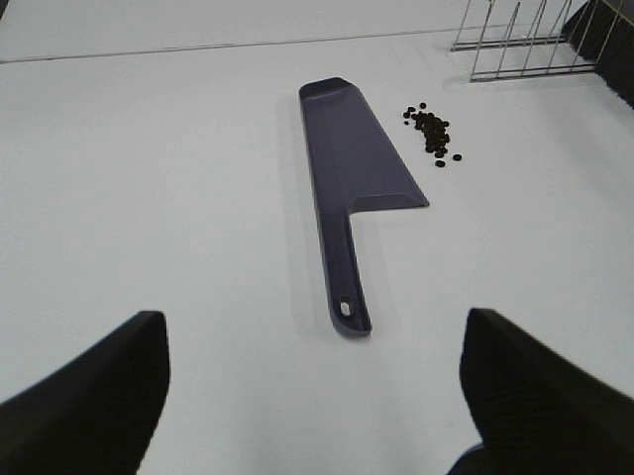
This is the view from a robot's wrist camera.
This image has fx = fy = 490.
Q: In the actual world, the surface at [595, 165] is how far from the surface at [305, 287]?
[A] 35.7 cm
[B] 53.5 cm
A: [A] 35.7 cm
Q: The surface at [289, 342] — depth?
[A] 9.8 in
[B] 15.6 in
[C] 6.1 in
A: [B] 15.6 in
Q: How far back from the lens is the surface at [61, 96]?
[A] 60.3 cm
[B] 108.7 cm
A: [A] 60.3 cm
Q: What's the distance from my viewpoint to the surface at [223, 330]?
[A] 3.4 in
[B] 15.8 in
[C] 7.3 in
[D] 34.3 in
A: [B] 15.8 in
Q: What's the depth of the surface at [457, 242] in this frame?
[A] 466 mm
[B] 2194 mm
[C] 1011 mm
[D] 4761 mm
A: [A] 466 mm
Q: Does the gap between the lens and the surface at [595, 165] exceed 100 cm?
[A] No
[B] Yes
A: [A] No
